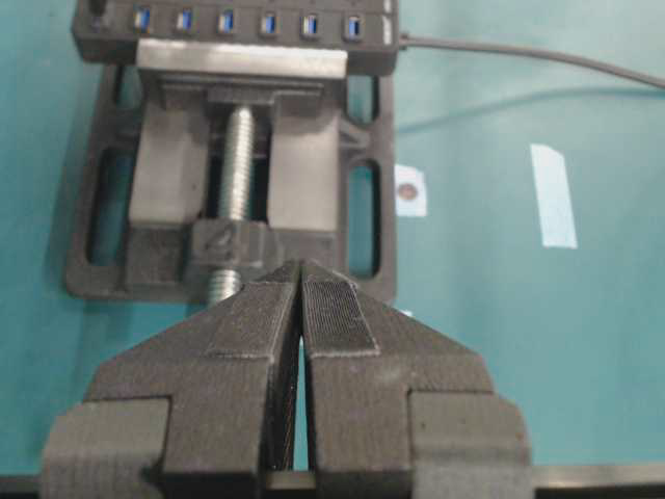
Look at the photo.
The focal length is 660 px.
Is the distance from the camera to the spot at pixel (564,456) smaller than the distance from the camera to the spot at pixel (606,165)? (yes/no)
yes
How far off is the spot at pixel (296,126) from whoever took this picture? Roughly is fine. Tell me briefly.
It's about 32 cm away.
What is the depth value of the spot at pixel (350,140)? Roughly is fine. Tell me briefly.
The spot at pixel (350,140) sits about 34 cm away.
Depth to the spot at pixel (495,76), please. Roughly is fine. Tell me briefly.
38 cm.
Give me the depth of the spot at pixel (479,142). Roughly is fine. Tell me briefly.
I'd estimate 36 cm.
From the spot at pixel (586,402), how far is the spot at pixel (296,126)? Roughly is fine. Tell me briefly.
It's about 19 cm.
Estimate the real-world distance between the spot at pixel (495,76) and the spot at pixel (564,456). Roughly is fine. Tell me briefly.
Close to 21 cm.
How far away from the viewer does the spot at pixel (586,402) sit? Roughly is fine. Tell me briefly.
The spot at pixel (586,402) sits about 31 cm away.
